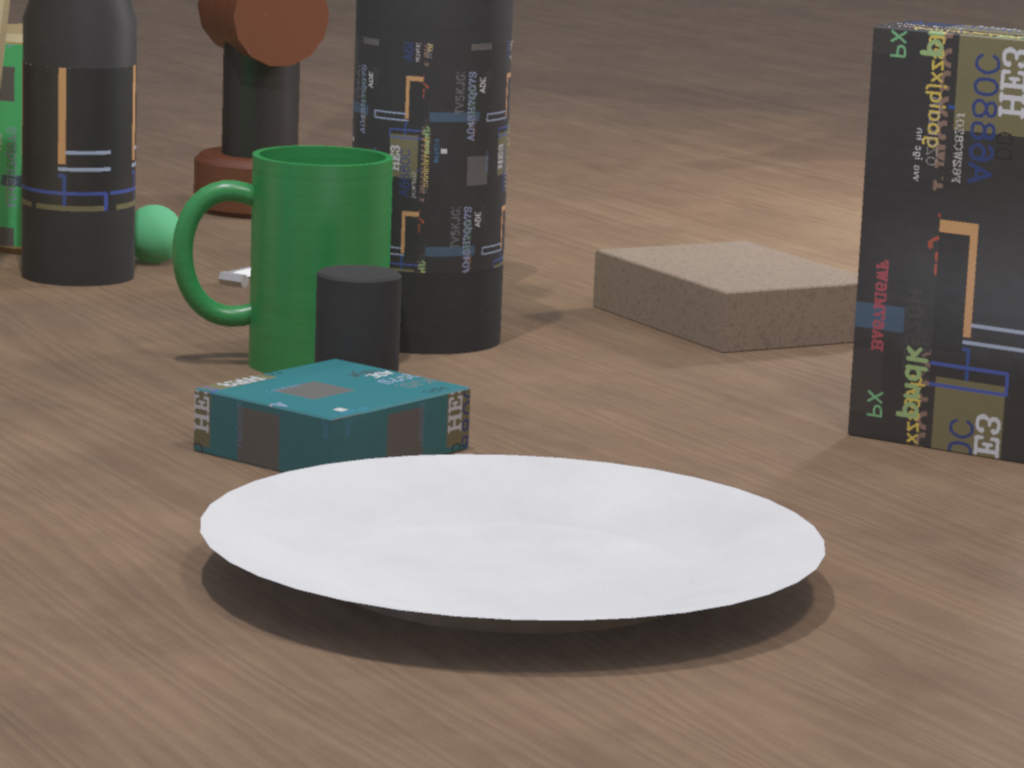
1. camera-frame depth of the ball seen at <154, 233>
1.67 m.
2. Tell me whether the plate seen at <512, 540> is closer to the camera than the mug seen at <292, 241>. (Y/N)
Y.
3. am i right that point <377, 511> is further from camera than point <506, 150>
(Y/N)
N.
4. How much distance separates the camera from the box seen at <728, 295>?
1.51 m.
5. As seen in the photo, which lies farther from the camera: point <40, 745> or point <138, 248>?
Point <138, 248>.
